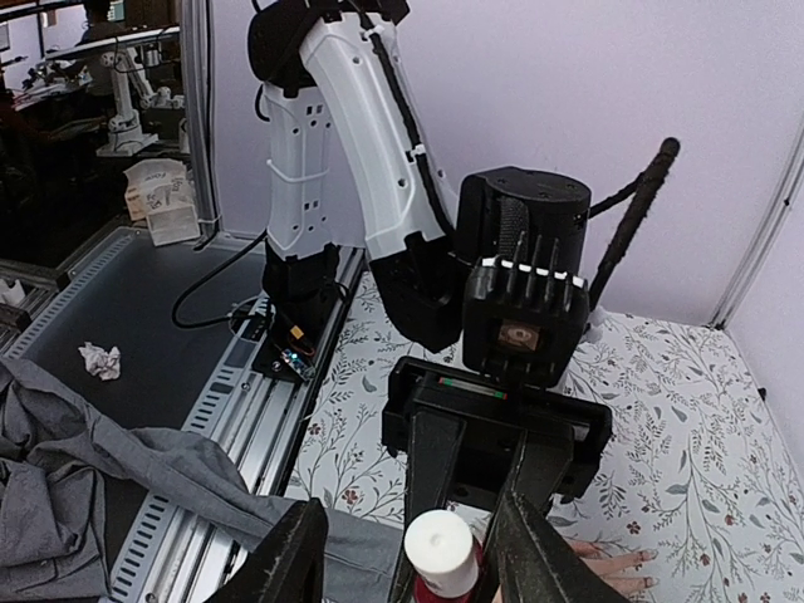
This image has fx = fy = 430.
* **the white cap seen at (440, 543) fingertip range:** 1.3 cm
